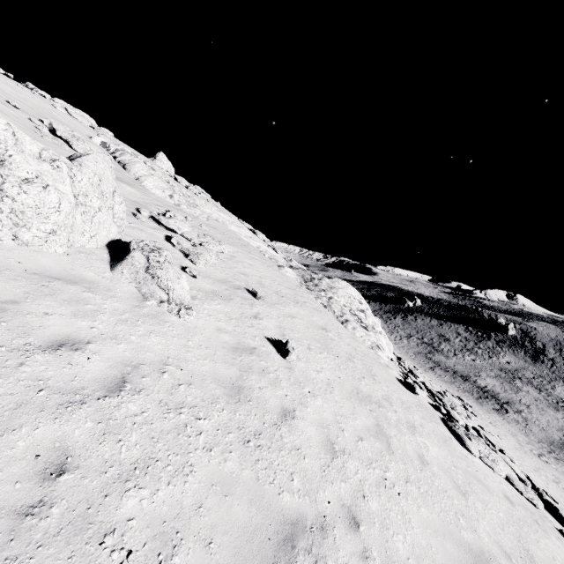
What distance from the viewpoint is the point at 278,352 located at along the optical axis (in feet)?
27.3

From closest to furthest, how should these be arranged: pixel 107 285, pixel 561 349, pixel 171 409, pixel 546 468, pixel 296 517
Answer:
pixel 296 517, pixel 171 409, pixel 107 285, pixel 546 468, pixel 561 349

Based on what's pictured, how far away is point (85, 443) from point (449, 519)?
274 inches

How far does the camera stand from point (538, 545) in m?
7.29

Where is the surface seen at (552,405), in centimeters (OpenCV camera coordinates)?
(3931, 1796, 4091)

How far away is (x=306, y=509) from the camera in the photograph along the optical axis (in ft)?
13.8

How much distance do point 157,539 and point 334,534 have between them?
2551 millimetres

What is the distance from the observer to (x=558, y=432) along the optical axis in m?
33.0

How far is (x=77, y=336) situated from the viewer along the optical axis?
4.83 m

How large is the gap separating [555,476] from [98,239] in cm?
3248

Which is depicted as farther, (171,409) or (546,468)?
(546,468)

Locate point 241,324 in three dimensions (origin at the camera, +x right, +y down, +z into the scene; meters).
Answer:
(-1.23, 1.31, 8.62)

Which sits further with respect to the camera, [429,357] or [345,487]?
[429,357]

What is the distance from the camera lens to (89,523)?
9.22 ft

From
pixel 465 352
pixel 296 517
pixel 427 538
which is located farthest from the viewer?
pixel 465 352

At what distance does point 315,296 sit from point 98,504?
15.9 m

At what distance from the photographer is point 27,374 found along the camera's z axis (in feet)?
12.6

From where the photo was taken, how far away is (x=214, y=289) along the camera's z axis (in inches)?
388

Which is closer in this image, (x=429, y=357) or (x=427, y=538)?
(x=427, y=538)

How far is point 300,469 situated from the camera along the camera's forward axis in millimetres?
4844

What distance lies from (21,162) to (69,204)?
1137 mm

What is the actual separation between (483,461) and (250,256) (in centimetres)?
1449

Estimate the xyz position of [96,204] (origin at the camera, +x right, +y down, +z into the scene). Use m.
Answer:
(-4.98, -2.07, 7.57)
